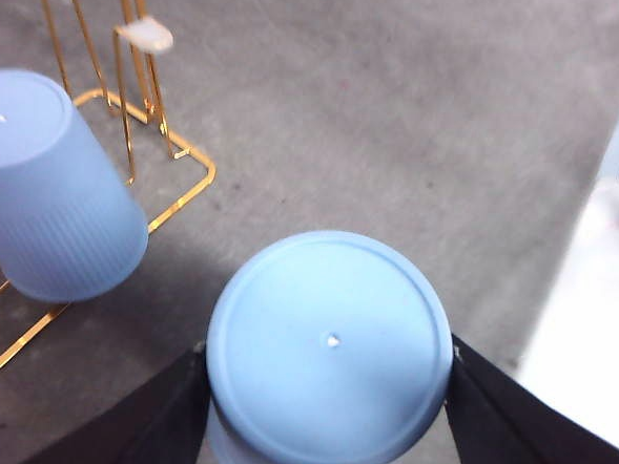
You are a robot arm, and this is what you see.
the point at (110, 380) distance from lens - 11.8 inches
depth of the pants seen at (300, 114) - Not in frame
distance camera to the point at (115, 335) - 12.4 inches
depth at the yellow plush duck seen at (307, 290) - Yellow plush duck not found
